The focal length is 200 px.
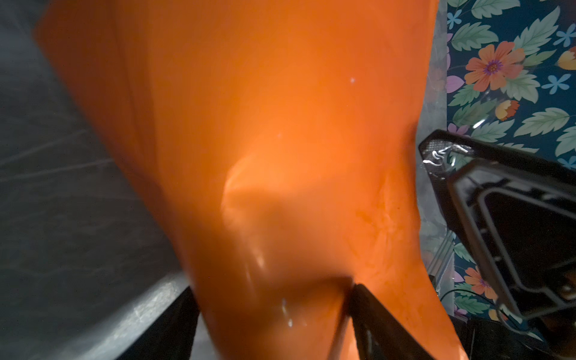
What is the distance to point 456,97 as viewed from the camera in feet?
1.612

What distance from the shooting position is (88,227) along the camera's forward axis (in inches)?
3.47

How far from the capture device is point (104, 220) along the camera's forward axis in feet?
0.300

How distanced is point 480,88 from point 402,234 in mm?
580

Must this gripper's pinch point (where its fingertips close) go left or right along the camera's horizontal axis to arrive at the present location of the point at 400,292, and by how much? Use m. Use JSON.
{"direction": "right", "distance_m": 0.070}

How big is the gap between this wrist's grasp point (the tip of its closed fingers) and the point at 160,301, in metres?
0.064

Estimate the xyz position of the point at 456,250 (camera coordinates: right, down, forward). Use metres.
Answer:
(0.520, 0.184, 0.578)

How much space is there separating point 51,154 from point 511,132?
0.718 m

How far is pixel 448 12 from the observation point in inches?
18.32

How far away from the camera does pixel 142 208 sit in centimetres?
10.0

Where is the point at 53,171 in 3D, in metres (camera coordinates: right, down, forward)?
(-0.090, -0.004, 0.080)

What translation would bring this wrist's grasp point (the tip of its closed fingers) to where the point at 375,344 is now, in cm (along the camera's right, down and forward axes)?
(3.9, 0.8, -1.7)

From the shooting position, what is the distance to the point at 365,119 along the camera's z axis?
6.6 centimetres

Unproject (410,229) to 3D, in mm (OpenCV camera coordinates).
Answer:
(76, 25, 113)

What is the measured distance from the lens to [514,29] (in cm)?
40.6

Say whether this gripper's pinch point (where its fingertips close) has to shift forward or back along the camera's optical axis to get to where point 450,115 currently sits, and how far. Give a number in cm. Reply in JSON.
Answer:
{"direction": "forward", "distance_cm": 41.5}

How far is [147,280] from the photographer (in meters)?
0.104

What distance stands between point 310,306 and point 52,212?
10.9cm

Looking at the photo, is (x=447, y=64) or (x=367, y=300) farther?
(x=447, y=64)

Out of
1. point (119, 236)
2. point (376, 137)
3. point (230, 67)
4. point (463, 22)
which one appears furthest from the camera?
point (463, 22)

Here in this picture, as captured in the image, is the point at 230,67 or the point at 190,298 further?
the point at 190,298

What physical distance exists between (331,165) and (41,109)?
0.111m

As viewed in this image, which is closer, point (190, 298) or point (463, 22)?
point (190, 298)

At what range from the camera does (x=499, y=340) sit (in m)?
0.288

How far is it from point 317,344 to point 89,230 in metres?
0.106

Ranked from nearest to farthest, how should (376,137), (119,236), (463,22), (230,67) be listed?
(230,67)
(376,137)
(119,236)
(463,22)
